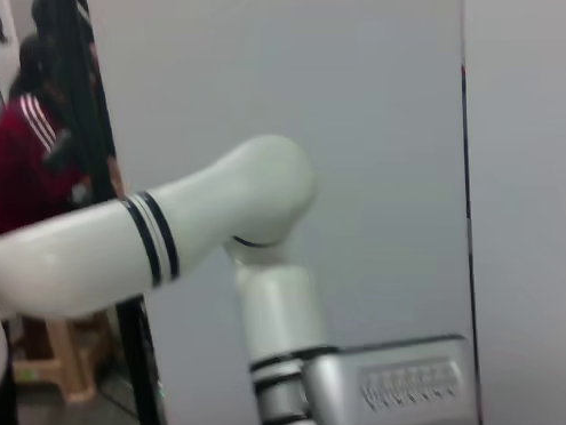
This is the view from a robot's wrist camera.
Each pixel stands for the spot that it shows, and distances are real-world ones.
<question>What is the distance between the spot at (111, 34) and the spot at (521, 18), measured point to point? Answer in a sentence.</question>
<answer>The actual distance between the spot at (111, 34) and the spot at (521, 18) is close to 425 mm.</answer>
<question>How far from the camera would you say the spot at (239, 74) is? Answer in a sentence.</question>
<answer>The camera sees the spot at (239, 74) at a depth of 736 mm.</answer>
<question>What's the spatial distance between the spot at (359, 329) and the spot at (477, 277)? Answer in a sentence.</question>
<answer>Taking depth into account, the spot at (359, 329) and the spot at (477, 277) are 151 mm apart.</answer>
